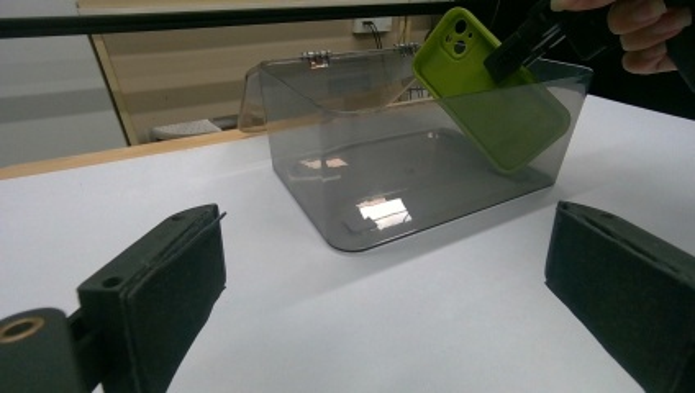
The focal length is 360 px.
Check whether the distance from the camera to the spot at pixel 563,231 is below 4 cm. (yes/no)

no

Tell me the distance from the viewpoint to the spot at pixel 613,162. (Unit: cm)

Roughly 35.7 cm.

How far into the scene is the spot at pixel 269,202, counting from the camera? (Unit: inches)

It's 11.8 in away.

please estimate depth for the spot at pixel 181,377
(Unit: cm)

I'd estimate 16.6 cm.

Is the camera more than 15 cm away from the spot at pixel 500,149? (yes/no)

yes

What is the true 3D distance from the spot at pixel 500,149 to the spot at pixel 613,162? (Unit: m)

~0.186 m

